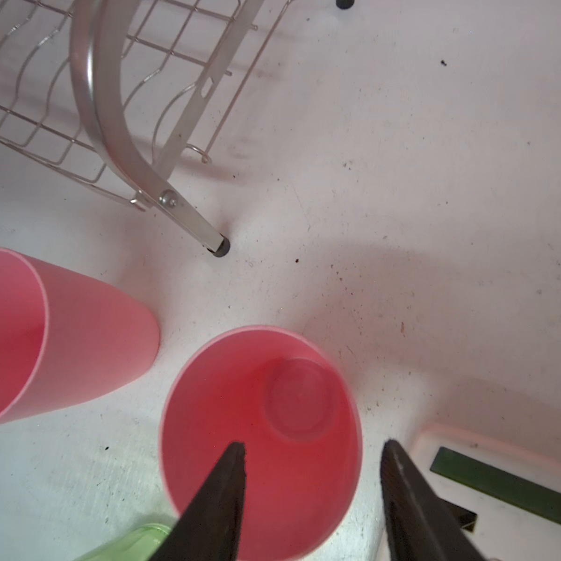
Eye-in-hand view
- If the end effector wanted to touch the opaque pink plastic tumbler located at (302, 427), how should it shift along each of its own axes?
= left 0.1 cm, then down 8.8 cm, then forward 8.3 cm
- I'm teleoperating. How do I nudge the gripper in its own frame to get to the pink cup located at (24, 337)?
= left 17.4 cm, then down 3.1 cm, then forward 10.0 cm
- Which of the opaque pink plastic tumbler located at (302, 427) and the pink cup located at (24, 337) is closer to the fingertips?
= opaque pink plastic tumbler
